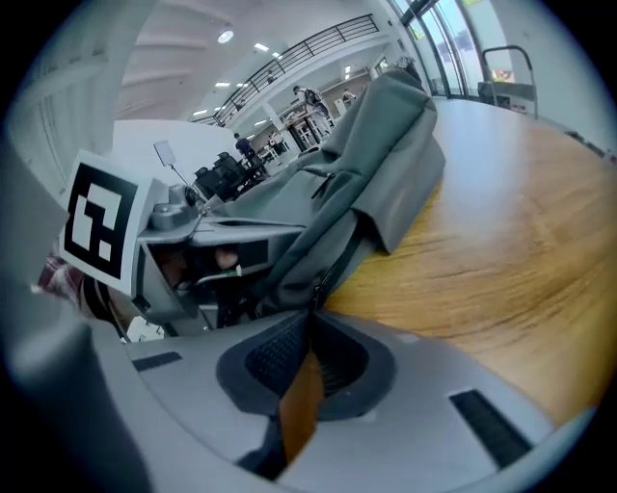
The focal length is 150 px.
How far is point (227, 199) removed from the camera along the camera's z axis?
2702 millimetres

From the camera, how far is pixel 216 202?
125.2 centimetres

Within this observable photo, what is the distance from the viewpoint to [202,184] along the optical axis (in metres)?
2.355

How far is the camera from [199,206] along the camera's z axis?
2.290 metres

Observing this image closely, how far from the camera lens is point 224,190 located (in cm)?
248.8

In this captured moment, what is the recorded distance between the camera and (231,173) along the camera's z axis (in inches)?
104.37
